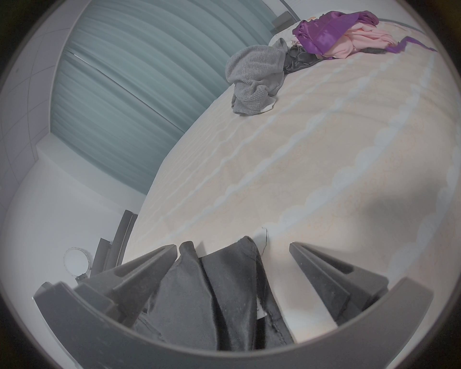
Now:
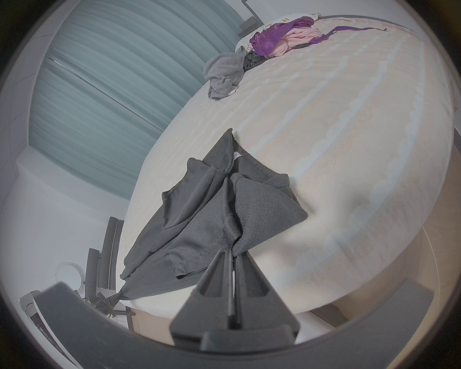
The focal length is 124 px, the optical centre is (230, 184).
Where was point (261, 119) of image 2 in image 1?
[335, 237]
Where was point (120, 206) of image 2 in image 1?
[136, 201]
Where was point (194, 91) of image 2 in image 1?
[219, 91]
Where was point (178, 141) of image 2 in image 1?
[187, 164]
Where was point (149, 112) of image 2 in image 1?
[170, 111]
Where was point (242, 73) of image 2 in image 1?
[282, 77]
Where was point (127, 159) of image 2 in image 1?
[146, 156]
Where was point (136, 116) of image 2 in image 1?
[157, 114]
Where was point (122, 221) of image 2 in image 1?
[135, 216]
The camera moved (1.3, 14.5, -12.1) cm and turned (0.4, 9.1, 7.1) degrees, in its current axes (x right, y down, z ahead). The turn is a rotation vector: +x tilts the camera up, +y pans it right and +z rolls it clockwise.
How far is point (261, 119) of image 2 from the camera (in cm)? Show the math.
In image 1: (335, 237)
Lens distortion: too large to triangulate
Depth ≈ 20.2 cm
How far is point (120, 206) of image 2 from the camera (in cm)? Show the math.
In image 1: (136, 201)
Lens distortion: too large to triangulate
Depth ≈ 186.5 cm
